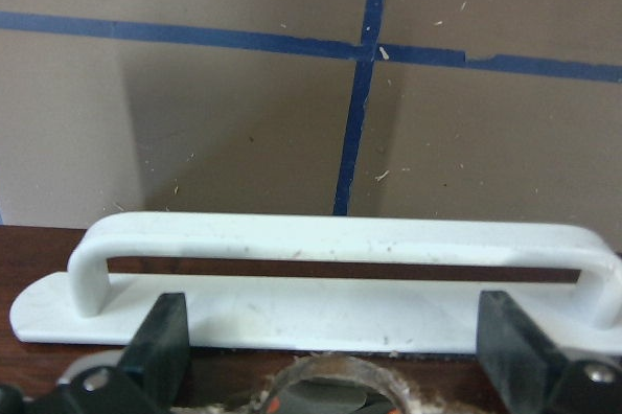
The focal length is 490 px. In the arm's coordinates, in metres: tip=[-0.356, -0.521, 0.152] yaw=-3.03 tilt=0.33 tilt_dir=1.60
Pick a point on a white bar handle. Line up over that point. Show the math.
White bar handle: at (340, 243)
Going straight down, the gripper lands at: (326, 112)
Gap right in the picture ≈ 0.002 m
Gap up in the picture ≈ 0.025 m, after correcting for the viewing angle (in raw pixels, the point is below the landing spot)
Picture right, in the arm's axes = (cos(yaw), sin(yaw)) = (cos(-3.03), sin(-3.03)) = (-0.994, -0.111)
Picture up, in the arm's axes = (-sin(yaw), cos(yaw)) = (0.111, -0.994)
Move = gap right × picture right + gap up × picture up = 0.002 × (-0.994, -0.111) + 0.025 × (0.111, -0.994) = (0.001, -0.025) m
New position = tip + move = (-0.356, -0.521) + (0.001, -0.025) = (-0.355, -0.546) m
Length of the move = √(0.001² + (-0.025)²) = 0.025 m
Lined up before the move (within 0.02 m)? 0.025 ≥ 0.02, so no
